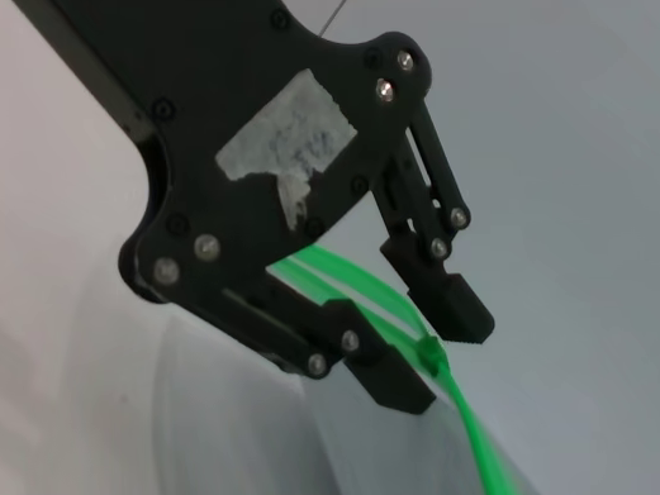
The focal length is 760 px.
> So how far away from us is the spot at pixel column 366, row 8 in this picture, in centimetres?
62.5 centimetres
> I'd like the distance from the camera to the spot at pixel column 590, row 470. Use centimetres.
45.4 centimetres
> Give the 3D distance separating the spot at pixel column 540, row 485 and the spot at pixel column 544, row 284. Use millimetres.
124 millimetres
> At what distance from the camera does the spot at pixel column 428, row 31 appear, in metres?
0.581 metres
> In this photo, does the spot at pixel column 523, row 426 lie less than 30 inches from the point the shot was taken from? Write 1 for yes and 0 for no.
1
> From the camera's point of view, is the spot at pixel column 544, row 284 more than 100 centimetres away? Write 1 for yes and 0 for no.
0
